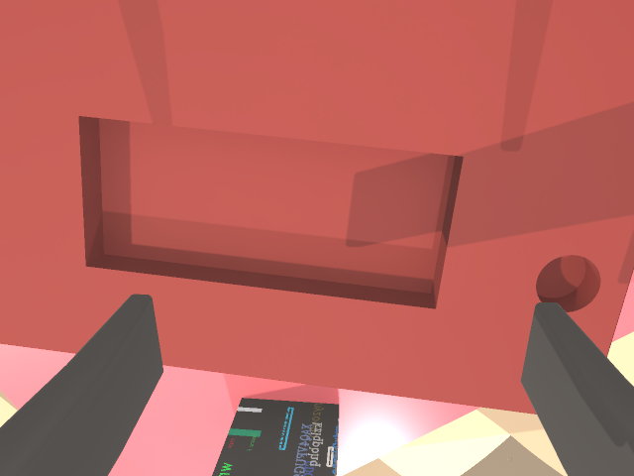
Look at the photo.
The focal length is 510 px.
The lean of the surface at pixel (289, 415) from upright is 0°.
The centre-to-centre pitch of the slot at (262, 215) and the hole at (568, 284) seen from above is 3in.
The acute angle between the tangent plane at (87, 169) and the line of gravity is 0°.
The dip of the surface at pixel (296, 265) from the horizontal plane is 0°.
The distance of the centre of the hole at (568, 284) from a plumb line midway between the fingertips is 2in.
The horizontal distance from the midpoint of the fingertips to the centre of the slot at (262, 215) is 1in.
